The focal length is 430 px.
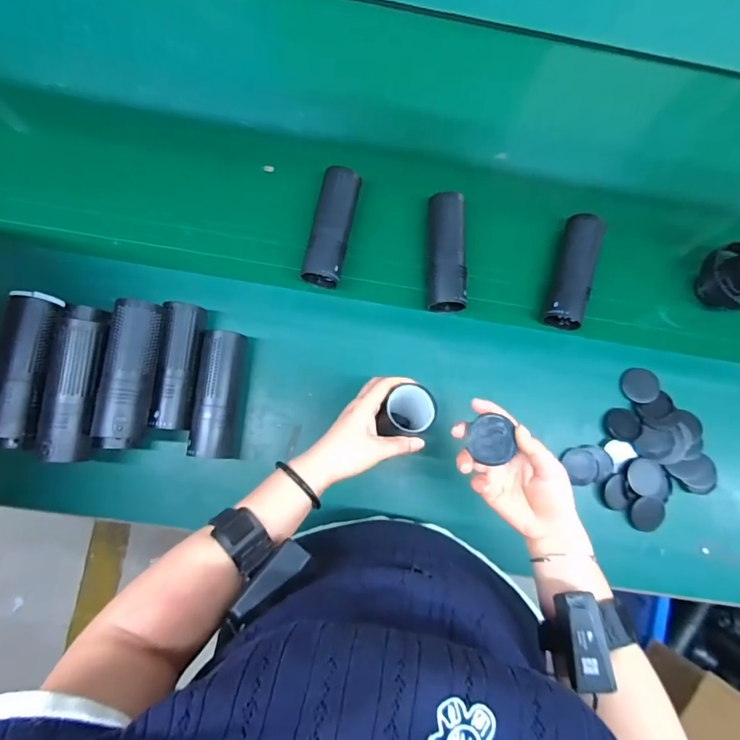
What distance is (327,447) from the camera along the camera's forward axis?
16.78 inches

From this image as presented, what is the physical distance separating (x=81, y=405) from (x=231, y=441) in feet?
0.560

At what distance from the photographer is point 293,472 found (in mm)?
412

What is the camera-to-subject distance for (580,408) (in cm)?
62.7

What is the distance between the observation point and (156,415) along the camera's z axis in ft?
1.753

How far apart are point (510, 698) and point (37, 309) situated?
0.592m

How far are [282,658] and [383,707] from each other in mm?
52

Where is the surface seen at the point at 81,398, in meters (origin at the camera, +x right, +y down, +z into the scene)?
(-0.332, 0.033, 0.507)

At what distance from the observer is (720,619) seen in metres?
0.950

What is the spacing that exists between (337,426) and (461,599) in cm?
19.2

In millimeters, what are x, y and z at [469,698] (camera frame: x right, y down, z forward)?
(48, 159, 204)

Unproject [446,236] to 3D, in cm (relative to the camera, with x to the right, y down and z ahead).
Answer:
(10.7, -18.6, 60.2)

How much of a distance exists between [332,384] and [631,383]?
1.434 feet

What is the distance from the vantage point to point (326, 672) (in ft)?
0.660

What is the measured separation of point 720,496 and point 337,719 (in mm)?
671

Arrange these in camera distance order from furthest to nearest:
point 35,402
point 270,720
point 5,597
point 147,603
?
point 5,597
point 35,402
point 147,603
point 270,720

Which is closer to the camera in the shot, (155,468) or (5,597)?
(155,468)

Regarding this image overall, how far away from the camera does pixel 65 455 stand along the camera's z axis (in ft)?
1.626

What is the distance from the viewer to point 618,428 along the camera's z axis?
0.598 m

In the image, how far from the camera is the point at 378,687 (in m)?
0.199

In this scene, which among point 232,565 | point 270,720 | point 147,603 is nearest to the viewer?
point 270,720

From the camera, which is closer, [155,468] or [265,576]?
[265,576]

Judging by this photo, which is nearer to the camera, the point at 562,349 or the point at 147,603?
the point at 147,603
